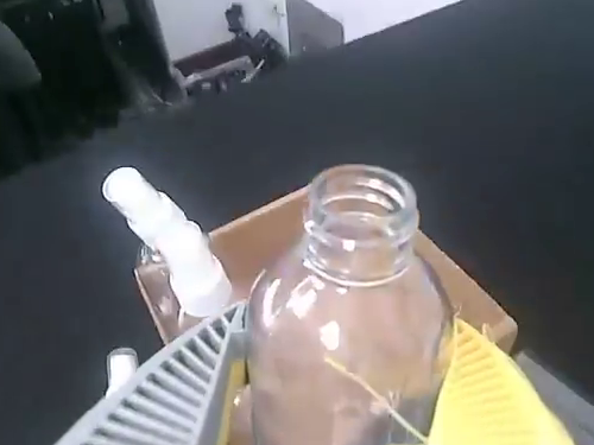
Measured from the camera, the spot at pixel (33, 310) is 15 inches away.
Comparing the spot at pixel (79, 7) with the spot at pixel (409, 139), the nearer to the camera is the spot at pixel (409, 139).
The spot at pixel (285, 236) lies at roughly 15 inches from the camera.
The distance between the camera and the spot at pixel (494, 226) comes out to 15 inches.
The distance from the camera to the spot at pixel (302, 437) is 4 inches.
The spot at pixel (424, 370) appears at a camera distance of 4 inches.
The distance from the spot at pixel (33, 310) to the spot at pixel (285, 236) is 7 inches.
